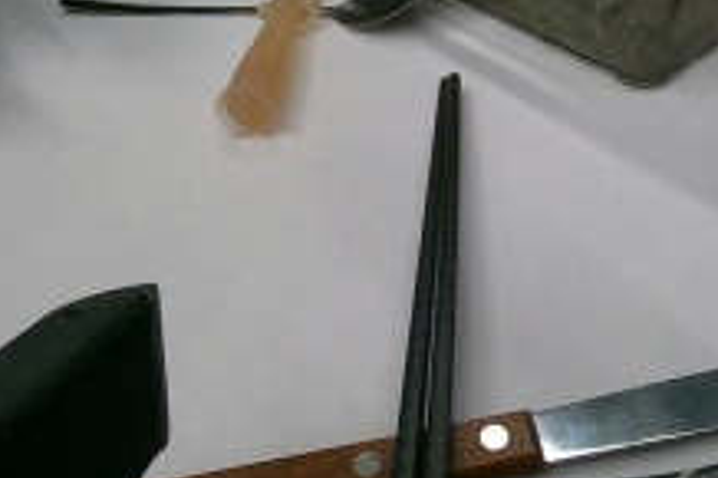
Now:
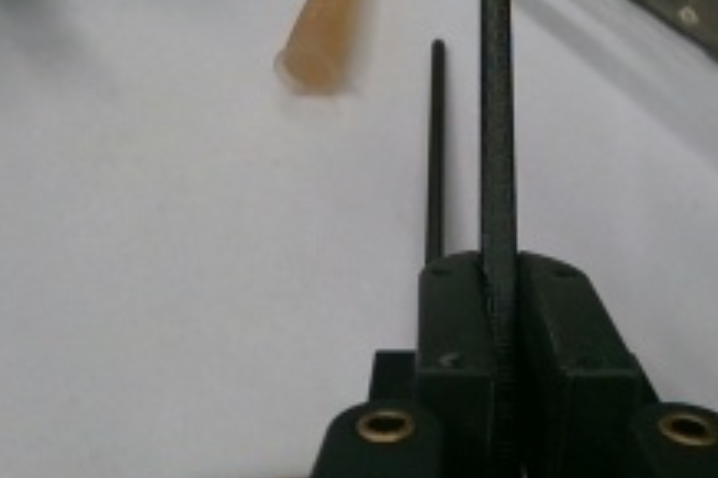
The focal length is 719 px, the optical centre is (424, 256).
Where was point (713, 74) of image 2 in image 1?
[624, 94]
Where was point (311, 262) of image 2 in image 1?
[257, 275]
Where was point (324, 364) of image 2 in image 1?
[273, 364]
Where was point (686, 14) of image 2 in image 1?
[594, 44]
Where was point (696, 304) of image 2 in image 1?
[632, 279]
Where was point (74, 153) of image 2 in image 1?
[15, 201]
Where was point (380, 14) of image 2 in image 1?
[316, 68]
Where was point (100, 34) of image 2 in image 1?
[44, 101]
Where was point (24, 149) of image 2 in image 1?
out of view
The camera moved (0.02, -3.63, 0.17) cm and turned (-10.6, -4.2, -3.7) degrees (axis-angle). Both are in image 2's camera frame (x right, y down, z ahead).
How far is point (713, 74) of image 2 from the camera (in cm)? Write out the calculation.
Match in image 1: (624, 94)
Lens distortion: small
Corrected for the turn = (624, 94) rotated by (10.6, 4.2, 3.7) degrees = (712, -43)
Parallax in y = -43 - 74 = -117 px
Pixels from centre = -43 - 256 = -299 px
Depth = (focal length * move down - pixels from centre * move ahead) / parallax = (719 * (-3.63) - (-299) * 0.17) / (-117) = (-2609.97 - (-50.83)) / (-117) = -2559.14 / (-117) = 21.9 cm
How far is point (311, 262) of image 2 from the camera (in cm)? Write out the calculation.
Match in image 1: (257, 275)
Lens distortion: small
Corrected for the turn = (257, 275) rotated by (10.6, 4.2, 3.7) degrees = (313, 133)
Parallax in y = 133 - 262 = -129 px
Pixels from centre = 133 - 256 = -123 px
Depth = (focal length * move down - pixels from centre * move ahead) / parallax = (719 * (-3.63) - (-123) * 0.17) / (-129) = (-2609.97 - (-20.91)) / (-129) = -2589.06 / (-129) = 20.1 cm
